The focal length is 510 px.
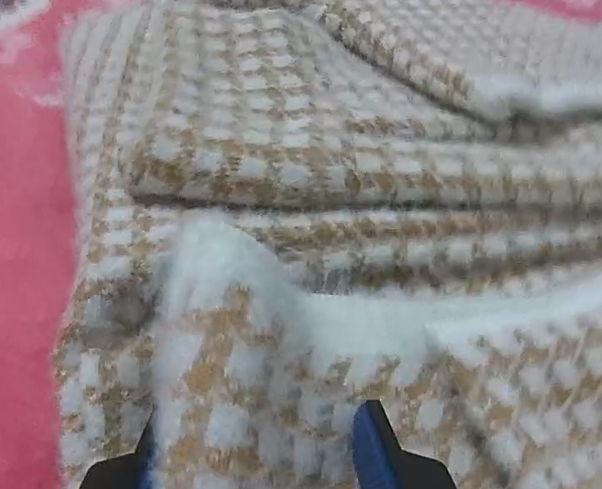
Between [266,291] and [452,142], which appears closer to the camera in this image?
[266,291]

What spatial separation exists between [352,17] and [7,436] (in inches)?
8.66

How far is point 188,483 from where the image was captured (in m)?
0.085

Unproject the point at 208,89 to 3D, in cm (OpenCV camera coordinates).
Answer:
(-3.2, -5.6, 17.6)

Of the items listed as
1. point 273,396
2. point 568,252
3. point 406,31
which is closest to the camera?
point 273,396

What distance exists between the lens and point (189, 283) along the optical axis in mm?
113

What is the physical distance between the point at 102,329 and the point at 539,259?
0.134 m

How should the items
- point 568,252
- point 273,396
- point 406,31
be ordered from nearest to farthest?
1. point 273,396
2. point 568,252
3. point 406,31

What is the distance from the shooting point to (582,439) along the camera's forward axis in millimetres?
112

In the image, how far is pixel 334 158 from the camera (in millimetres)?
153

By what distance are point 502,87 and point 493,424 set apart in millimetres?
136

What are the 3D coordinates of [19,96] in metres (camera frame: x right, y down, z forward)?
(-0.146, -0.082, 0.234)

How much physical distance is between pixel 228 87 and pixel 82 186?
6.3 centimetres

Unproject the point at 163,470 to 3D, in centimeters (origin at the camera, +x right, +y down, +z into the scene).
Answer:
(-2.6, 4.2, 8.7)

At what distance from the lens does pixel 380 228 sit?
0.149 meters

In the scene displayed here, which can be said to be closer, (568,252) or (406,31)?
(568,252)

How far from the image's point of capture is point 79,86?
0.637 ft

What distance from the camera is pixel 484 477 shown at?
0.107m

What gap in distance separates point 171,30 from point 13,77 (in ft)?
0.412

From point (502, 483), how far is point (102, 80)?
196mm

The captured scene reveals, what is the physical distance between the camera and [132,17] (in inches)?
8.60

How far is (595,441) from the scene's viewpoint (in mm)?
113

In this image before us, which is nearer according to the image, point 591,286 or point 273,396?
point 273,396
